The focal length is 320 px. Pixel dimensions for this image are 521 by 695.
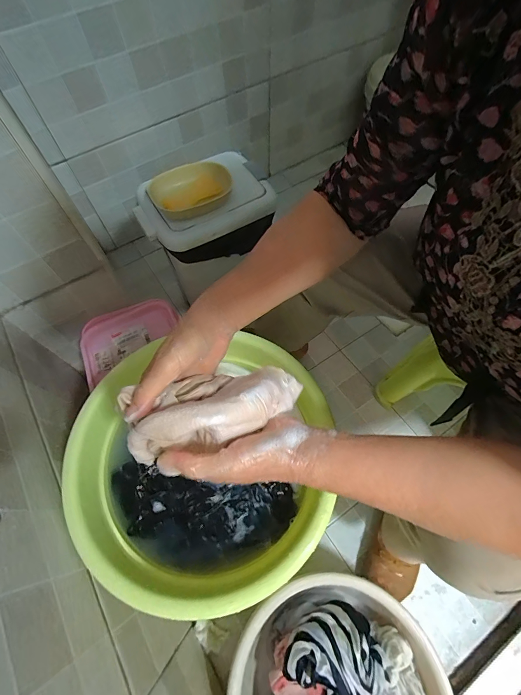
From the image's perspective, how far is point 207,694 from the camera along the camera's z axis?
47.7 cm

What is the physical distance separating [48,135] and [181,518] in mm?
828

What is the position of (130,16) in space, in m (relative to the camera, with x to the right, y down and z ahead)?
(-0.257, -0.652, 0.626)

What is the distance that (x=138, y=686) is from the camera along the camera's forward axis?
0.35 meters

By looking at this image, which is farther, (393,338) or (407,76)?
(393,338)

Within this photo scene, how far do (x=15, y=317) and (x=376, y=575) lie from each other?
816 mm

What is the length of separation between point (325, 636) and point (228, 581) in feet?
0.72

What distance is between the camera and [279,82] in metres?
0.95

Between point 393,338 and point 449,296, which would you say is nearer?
point 449,296

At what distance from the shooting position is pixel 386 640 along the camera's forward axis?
1.645 ft

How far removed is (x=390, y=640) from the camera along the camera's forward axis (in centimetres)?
49.8

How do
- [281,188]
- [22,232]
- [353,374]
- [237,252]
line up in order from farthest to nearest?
1. [281,188]
2. [353,374]
3. [237,252]
4. [22,232]

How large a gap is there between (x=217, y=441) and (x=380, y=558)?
0.52 m

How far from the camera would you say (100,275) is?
613 millimetres

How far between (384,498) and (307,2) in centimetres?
120.7

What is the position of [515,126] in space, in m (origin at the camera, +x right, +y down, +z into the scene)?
(0.159, -0.138, 0.201)

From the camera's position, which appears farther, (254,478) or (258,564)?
(258,564)

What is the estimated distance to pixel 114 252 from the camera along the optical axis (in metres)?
0.98

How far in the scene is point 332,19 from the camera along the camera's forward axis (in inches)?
36.48

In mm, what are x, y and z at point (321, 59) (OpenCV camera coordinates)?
(186, -884, 985)

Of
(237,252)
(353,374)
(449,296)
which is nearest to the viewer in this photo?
(449,296)

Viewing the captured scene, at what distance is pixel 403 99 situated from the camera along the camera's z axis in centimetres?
24.2

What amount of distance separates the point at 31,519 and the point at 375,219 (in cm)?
49.7
